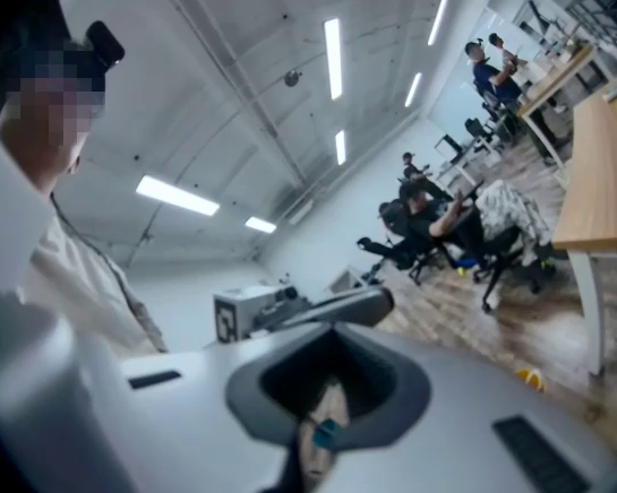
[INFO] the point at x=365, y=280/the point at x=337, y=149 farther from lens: the point at x=365, y=280
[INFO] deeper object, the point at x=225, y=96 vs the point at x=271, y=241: the point at x=271, y=241
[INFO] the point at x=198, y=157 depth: 2.2 meters
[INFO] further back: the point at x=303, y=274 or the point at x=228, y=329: the point at x=303, y=274
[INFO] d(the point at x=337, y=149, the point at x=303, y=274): 3.5 meters
